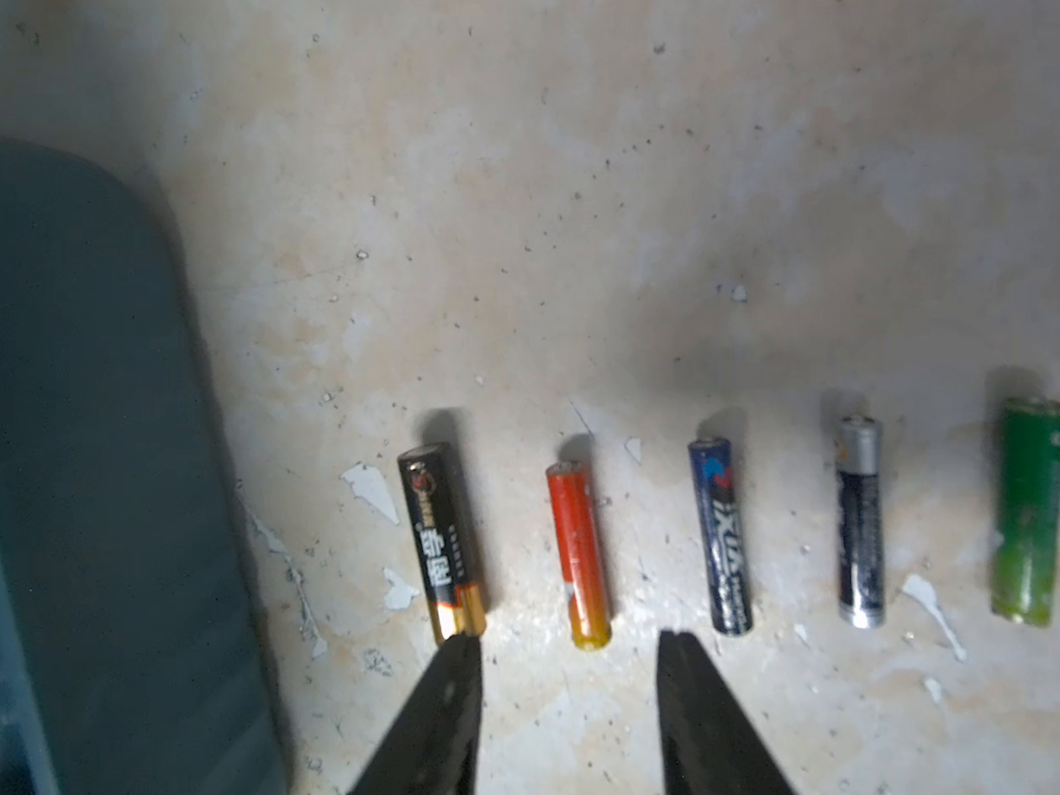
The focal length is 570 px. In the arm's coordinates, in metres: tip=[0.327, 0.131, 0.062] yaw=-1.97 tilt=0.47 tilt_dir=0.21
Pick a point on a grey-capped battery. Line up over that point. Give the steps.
Grey-capped battery: at (860, 550)
Going straight down, the gripper lands at: (622, 541)
Gap right in the picture ≈ 0.052 m
Gap up in the picture ≈ 0.007 m
Picture right, in the arm's axes = (cos(yaw), sin(yaw)) = (cos(-1.97), sin(-1.97)) = (-0.389, -0.921)
Picture up, in the arm's axes = (-sin(yaw), cos(yaw)) = (0.921, -0.389)
Move = gap right × picture right + gap up × picture up = 0.052 × (-0.389, -0.921) + 0.007 × (0.921, -0.389) = (-0.014, -0.051) m
Goal = tip + move = (0.327, 0.131) + (-0.014, -0.051) = (0.313, 0.080) m
Length of the move = √((-0.014)² + (-0.051)²) = 0.053 m
Lined up before the move (within 0.02 m)? 0.053 ≥ 0.02, so no
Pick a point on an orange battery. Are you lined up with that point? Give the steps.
Orange battery: at (568, 476)
Going straight down, the gripper lands at: (622, 541)
Gap right in the picture ≈ -0.012 m
Gap up in the picture ≈ 0.018 m
Picture right, in the arm's axes = (cos(yaw), sin(yaw)) = (cos(-1.97), sin(-1.97)) = (-0.389, -0.921)
Picture up, in the arm's axes = (-sin(yaw), cos(yaw)) = (0.921, -0.389)
Move = gap right × picture right + gap up × picture up = -0.012 × (-0.389, -0.921) + 0.018 × (0.921, -0.389) = (0.021, 0.004) m
Goal = tip + move = (0.327, 0.131) + (0.021, 0.004) = (0.348, 0.135) m
Length of the move = √(0.021² + 0.004²) = 0.021 m
Lined up (within 0.02 m)? 0.021 ≥ 0.02, so no
